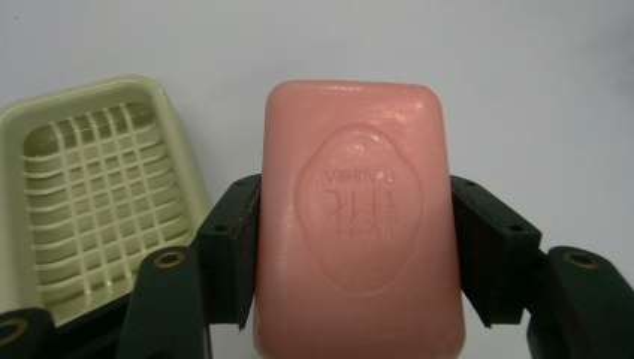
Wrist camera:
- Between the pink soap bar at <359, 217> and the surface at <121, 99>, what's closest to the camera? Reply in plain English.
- The nearer one is the pink soap bar at <359, 217>.
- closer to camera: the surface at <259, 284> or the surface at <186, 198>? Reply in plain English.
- The surface at <259, 284>, by the look of it.
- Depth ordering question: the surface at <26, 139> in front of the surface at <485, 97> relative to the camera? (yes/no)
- Yes.
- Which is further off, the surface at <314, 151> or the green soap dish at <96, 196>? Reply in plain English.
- Looks like the green soap dish at <96, 196>.
